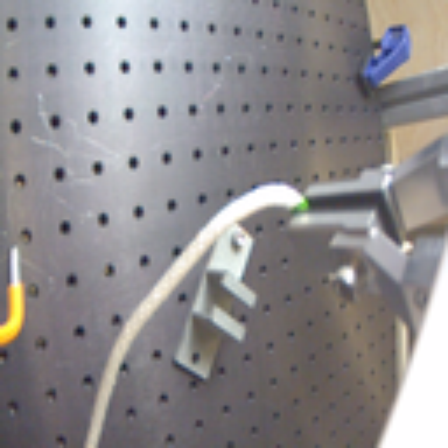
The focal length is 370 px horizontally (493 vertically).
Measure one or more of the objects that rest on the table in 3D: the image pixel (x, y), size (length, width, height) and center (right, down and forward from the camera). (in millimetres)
- metal bracket: [211, 320]; [87, 32, 29]; [0, 41, 254] mm

